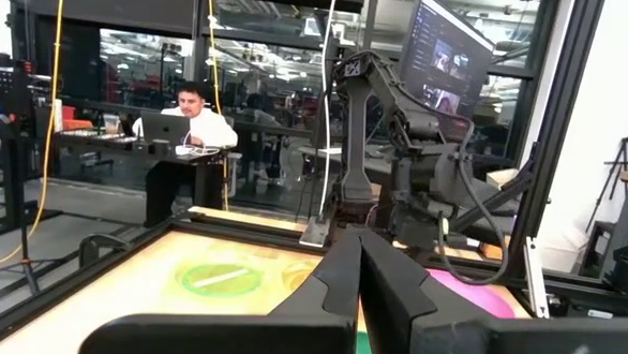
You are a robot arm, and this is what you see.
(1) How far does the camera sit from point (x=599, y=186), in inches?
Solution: 120.6 in
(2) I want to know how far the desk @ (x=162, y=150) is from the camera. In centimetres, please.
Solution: 207.0 cm
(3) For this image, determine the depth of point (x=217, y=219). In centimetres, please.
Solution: 83.8 cm
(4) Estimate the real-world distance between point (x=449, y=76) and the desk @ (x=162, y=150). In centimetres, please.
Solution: 163.5 cm
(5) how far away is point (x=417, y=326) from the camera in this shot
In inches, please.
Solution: 2.2 in
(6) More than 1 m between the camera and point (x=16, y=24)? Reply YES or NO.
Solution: YES
